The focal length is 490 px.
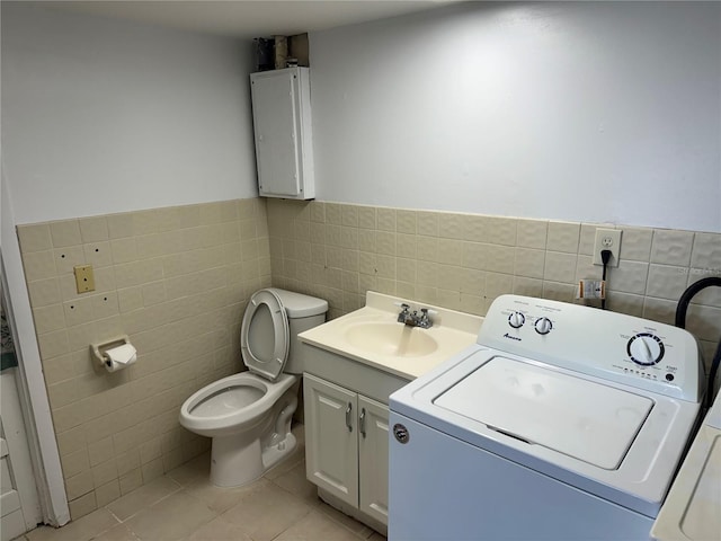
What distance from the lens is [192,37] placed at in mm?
2197

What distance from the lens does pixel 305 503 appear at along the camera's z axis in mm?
2180

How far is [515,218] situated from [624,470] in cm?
97

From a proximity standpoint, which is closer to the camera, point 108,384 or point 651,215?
point 651,215

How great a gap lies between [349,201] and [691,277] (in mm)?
1367

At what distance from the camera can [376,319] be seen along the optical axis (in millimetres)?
2154

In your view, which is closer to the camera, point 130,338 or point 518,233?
point 518,233

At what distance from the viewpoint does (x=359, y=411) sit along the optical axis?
1864 millimetres

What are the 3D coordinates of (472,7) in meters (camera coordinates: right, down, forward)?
(0.40, -0.93, 1.74)

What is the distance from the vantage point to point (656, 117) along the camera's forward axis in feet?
4.80

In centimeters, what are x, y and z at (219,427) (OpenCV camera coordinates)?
(-60, 67, 208)

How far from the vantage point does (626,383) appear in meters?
1.39

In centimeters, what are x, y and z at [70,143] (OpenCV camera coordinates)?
(-111, -49, 189)

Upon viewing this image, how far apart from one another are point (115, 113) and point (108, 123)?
0.17 ft

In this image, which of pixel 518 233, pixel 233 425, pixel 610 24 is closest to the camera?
pixel 610 24

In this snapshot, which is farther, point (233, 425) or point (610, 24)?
point (233, 425)

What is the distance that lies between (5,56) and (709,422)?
2.37 m

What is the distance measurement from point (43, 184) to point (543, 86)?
1.83 m

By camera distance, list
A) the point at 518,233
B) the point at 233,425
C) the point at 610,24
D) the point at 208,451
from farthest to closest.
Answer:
the point at 208,451
the point at 233,425
the point at 518,233
the point at 610,24

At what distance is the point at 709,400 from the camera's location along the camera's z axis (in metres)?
1.39

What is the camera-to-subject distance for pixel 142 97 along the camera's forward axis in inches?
81.7

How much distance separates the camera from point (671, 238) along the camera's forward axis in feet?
4.89

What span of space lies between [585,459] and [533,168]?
3.32ft
